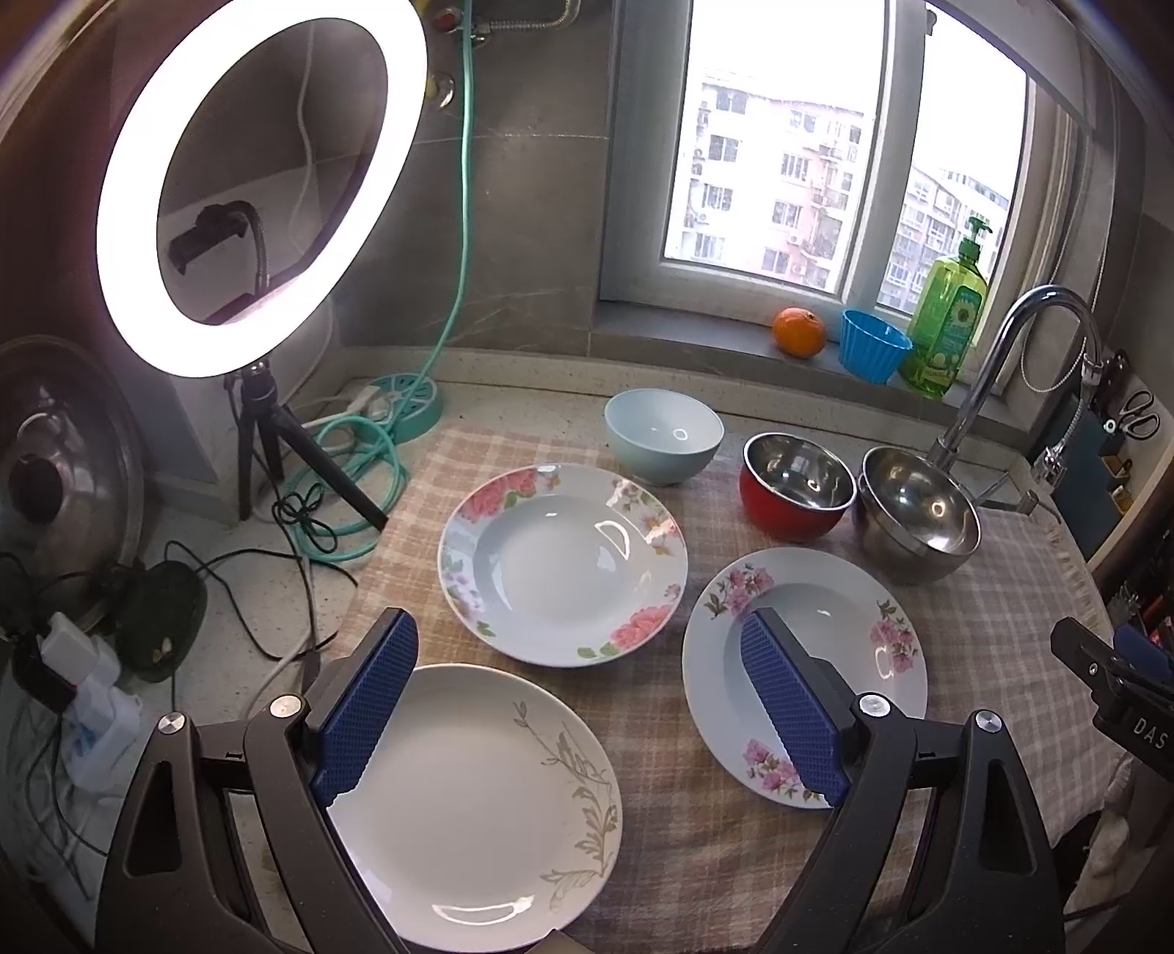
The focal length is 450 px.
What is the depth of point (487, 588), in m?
0.312
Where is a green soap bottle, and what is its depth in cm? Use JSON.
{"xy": [947, 312], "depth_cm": 43.0}
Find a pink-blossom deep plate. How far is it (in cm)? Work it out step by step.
Pixel: (564, 564)
Endpoints: (438, 565), (687, 565)
Apparent size = 687 − 438 = 249 px
Real size ≈ 17.6 cm
Distance from the camera = focal length × real size / apparent size = 450 × 17.6 / 249 = 31.8 cm
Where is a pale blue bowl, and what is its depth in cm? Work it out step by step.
Pixel: (662, 435)
Endpoints: (605, 408), (710, 460)
Apparent size = √((710 − 605)² + (460 − 408)²) = 117 px
Real size ≈ 10.7 cm
Distance from the camera = focal length × real size / apparent size = 450 × 10.7 / 117 = 41.2 cm
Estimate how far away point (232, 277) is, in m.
0.301
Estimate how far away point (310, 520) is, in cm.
33.4
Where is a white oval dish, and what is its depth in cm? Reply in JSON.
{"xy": [478, 826], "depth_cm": 20.6}
